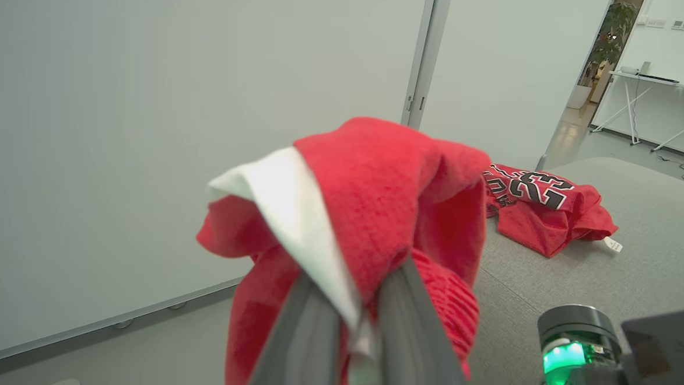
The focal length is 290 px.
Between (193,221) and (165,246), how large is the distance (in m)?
0.070

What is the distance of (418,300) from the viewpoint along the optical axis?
0.063 m

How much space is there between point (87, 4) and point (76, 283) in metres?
0.445

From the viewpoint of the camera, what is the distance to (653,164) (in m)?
2.458

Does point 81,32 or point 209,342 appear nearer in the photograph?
point 81,32

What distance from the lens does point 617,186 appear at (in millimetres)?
698

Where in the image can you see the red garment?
(385, 195)

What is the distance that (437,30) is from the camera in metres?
0.654

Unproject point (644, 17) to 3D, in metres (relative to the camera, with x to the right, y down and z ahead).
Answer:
(3.126, -1.807, 2.588)

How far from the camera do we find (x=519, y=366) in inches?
14.41

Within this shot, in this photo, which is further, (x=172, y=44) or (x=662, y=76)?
(x=662, y=76)

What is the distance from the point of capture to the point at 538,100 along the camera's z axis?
106.1 cm

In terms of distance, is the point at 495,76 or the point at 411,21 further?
the point at 495,76

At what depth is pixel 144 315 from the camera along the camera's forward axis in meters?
0.640

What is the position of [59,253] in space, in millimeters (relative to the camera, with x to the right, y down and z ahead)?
(-455, 99, 452)

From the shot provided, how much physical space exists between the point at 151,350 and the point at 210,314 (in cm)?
12.5

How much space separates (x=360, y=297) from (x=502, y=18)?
949 mm

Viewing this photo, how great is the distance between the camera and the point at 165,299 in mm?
603
